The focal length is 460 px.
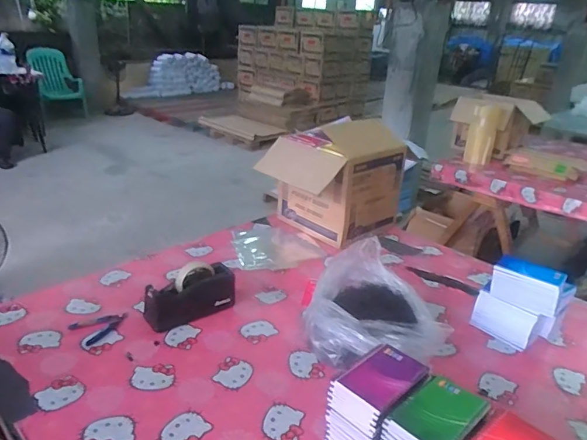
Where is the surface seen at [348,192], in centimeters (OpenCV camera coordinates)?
(16.8, -8.5, 141.7)

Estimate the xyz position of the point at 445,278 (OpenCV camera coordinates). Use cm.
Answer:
(43.7, 16.8, 134.1)

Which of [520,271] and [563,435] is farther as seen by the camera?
[520,271]

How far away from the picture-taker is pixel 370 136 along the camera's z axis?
1550mm

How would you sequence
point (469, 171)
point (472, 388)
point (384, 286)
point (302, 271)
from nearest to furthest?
point (472, 388)
point (384, 286)
point (302, 271)
point (469, 171)

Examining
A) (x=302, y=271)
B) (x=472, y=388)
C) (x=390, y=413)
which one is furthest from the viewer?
(x=302, y=271)

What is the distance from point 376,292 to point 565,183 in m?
1.842

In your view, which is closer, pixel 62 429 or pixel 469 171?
pixel 62 429

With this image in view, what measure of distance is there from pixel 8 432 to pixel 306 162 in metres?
1.094

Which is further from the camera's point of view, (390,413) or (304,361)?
(304,361)

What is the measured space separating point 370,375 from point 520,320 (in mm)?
512

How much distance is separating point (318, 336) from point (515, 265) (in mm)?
489

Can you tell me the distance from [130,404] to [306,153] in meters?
0.968

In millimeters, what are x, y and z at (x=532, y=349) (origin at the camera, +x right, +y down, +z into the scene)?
(548, 296, 1064)

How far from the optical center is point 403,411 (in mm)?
642

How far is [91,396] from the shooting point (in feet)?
2.868

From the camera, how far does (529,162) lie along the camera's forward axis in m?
2.437

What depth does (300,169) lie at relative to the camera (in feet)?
5.219

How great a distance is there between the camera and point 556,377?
0.986 m

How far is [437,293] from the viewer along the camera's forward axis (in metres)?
1.269

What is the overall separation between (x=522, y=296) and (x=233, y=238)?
0.881 meters

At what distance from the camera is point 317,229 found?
154.0 cm

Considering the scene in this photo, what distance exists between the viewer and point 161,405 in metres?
0.854
